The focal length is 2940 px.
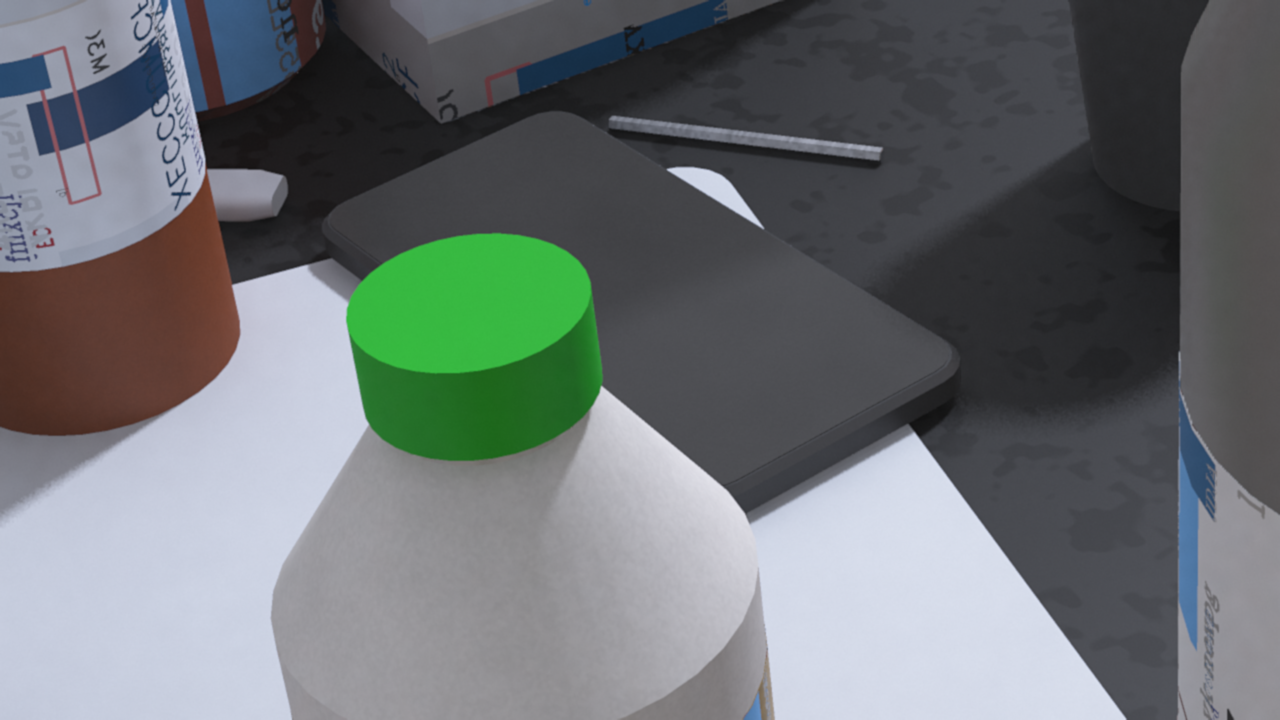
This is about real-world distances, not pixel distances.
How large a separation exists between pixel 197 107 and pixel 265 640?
0.627ft

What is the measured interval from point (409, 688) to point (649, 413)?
210 millimetres

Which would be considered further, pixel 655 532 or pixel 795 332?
pixel 795 332

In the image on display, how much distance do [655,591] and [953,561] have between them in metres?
0.178

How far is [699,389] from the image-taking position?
0.568m

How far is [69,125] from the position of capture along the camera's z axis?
55.3 centimetres

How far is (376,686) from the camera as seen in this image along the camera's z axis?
0.360 metres

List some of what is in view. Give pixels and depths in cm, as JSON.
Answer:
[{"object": "phone", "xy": [677, 301], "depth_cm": 59.4}]

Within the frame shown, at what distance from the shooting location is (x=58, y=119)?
0.552 meters

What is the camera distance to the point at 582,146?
648 millimetres

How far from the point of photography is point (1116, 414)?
0.564 meters

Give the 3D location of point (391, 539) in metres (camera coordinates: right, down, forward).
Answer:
(-0.030, 0.022, 0.359)

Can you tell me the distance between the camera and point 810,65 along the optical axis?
686 mm

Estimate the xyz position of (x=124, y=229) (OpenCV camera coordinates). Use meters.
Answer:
(-0.100, -0.025, 0.570)

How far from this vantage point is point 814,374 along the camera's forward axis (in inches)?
22.38

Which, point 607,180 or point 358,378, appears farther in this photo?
point 607,180

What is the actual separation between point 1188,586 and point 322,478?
275 mm

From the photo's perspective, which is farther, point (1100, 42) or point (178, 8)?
point (178, 8)
